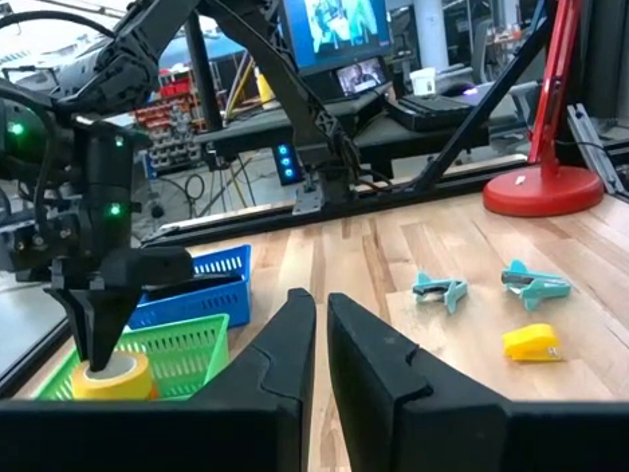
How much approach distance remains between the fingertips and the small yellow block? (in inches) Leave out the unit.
7.4
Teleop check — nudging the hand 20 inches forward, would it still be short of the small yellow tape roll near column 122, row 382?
No
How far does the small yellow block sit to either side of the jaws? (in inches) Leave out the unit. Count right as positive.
+7.2
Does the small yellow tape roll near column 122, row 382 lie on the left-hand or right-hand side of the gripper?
left
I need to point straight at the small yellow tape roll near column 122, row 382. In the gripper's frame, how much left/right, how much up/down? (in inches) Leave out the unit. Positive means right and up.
(-5.4, -6.9)
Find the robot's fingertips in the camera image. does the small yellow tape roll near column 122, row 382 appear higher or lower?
Lower
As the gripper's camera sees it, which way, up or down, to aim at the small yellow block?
down
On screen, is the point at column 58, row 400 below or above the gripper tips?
Below
